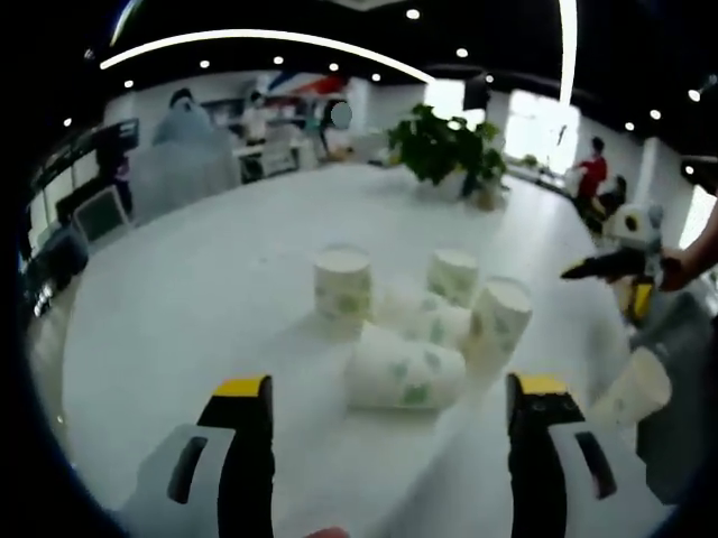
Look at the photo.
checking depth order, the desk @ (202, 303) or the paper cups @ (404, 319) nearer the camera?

The paper cups

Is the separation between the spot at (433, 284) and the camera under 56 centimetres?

Yep

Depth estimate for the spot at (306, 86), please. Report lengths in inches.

149.8 inches

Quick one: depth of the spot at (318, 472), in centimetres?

13.0 centimetres

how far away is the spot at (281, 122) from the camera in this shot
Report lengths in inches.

149.1 inches

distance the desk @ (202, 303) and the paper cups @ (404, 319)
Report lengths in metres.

0.274 metres

